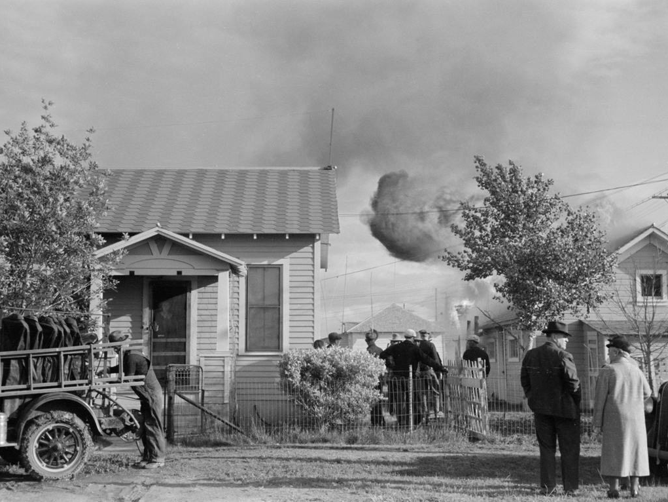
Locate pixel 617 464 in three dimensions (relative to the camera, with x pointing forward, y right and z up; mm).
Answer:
(8260, 2925, -2199)

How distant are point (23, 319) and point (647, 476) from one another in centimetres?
726

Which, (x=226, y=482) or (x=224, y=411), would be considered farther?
(x=224, y=411)

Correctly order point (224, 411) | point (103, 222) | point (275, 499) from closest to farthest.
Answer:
point (275, 499) < point (224, 411) < point (103, 222)

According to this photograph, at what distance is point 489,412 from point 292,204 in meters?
6.53

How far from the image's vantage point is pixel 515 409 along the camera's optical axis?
17.1 meters

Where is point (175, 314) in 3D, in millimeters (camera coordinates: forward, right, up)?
(16749, -3320, -1319)

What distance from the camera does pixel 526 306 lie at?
17981 millimetres

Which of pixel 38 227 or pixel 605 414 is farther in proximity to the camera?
pixel 38 227

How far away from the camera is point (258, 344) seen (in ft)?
55.3

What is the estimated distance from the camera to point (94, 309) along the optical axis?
13.7 meters

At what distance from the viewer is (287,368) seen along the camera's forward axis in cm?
1361

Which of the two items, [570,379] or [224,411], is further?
[224,411]

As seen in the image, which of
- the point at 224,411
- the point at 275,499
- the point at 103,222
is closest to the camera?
the point at 275,499

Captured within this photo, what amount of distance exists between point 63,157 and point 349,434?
631 centimetres

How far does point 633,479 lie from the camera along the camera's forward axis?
8.32 meters

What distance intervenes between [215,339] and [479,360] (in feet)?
18.3

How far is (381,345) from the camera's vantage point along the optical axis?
225 ft

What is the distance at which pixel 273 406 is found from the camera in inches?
618

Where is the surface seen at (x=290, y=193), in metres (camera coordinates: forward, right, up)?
(18.93, -1.04, 1.35)

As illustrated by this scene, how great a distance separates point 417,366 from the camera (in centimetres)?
1452

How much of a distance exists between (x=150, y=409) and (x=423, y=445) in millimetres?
4313

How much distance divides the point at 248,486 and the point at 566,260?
428 inches
